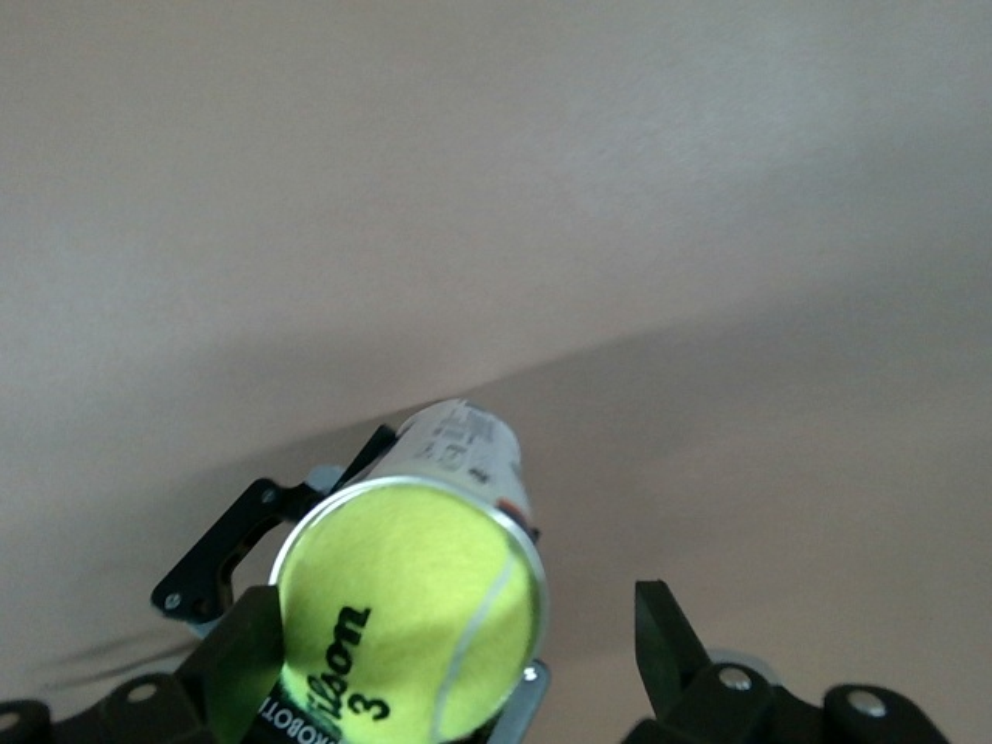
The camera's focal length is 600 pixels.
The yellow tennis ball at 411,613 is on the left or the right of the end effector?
left
